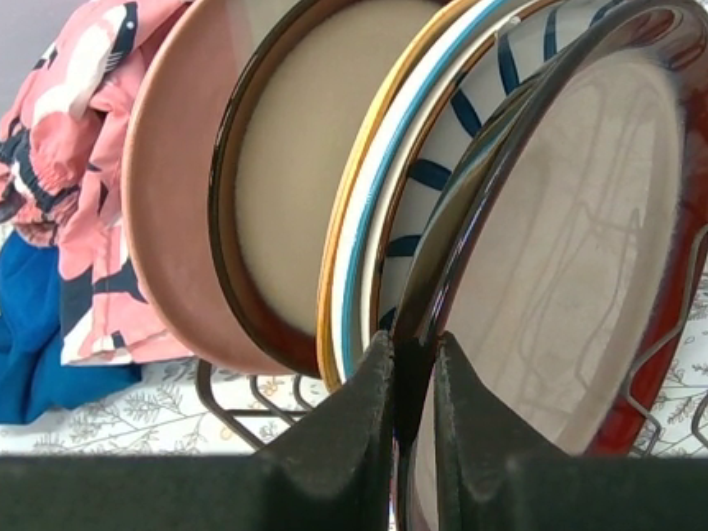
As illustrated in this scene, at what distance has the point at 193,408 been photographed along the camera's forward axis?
454 millimetres

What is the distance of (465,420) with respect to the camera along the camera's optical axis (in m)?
0.091

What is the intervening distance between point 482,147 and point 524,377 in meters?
0.106

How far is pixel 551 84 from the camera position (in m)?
0.137

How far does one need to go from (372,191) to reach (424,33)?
2.12 inches

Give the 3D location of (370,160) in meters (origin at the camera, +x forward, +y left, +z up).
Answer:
(0.195, -0.005, 0.032)

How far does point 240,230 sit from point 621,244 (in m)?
0.150

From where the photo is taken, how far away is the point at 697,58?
0.197 metres

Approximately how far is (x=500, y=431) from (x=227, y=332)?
0.716ft

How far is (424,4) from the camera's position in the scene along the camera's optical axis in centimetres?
28.6

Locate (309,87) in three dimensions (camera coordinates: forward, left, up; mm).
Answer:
(265, 18, 72)

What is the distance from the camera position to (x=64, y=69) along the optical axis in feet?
1.353

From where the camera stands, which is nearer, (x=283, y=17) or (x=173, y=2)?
(x=283, y=17)

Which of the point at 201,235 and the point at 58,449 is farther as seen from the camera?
the point at 58,449

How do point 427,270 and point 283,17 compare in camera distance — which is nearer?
point 427,270

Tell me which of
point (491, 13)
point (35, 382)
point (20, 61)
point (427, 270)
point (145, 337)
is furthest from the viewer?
point (20, 61)

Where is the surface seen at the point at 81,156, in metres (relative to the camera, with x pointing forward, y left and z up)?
(0.423, 0.170, 0.068)

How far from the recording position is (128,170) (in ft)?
0.801

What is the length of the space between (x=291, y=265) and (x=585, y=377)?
0.130 metres

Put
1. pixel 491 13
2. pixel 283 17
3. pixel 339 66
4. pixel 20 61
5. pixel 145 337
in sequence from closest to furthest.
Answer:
pixel 491 13 < pixel 283 17 < pixel 339 66 < pixel 145 337 < pixel 20 61

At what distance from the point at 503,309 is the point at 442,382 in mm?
99

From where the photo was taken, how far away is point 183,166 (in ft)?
0.833

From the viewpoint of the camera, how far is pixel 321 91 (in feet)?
0.877
